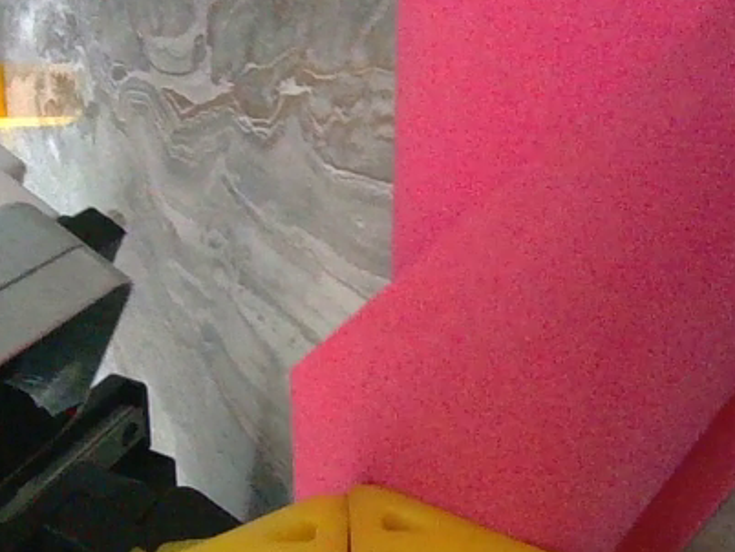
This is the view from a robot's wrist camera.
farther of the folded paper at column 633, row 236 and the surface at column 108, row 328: surface at column 108, row 328
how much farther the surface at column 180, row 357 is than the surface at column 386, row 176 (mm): 93
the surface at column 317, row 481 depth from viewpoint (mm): 99
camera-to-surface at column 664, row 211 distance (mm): 61
